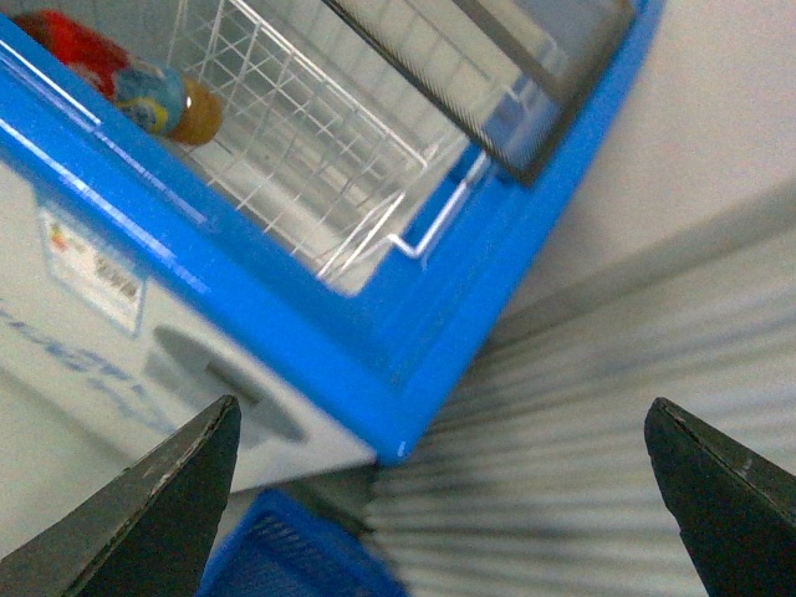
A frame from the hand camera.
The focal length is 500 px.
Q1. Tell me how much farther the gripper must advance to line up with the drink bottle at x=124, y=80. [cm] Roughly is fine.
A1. 31 centimetres

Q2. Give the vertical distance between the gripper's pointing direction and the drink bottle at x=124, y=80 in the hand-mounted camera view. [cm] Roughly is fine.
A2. 3 centimetres up

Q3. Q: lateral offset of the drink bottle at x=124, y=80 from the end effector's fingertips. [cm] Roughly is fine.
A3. 21 centimetres left

